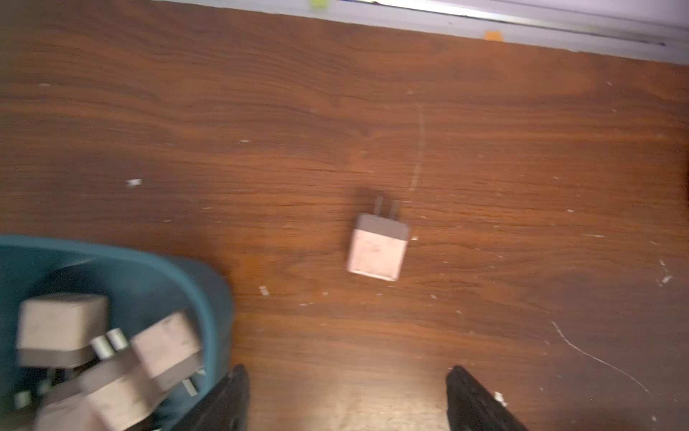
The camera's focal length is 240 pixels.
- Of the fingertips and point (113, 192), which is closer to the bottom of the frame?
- The fingertips.
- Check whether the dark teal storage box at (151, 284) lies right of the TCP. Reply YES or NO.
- NO.
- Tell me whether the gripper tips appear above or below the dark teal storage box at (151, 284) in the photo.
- Below.
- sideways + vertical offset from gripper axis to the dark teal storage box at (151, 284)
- 6.2 in left; 1.7 in down.
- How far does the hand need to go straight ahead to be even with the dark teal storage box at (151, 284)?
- 3.7 in.
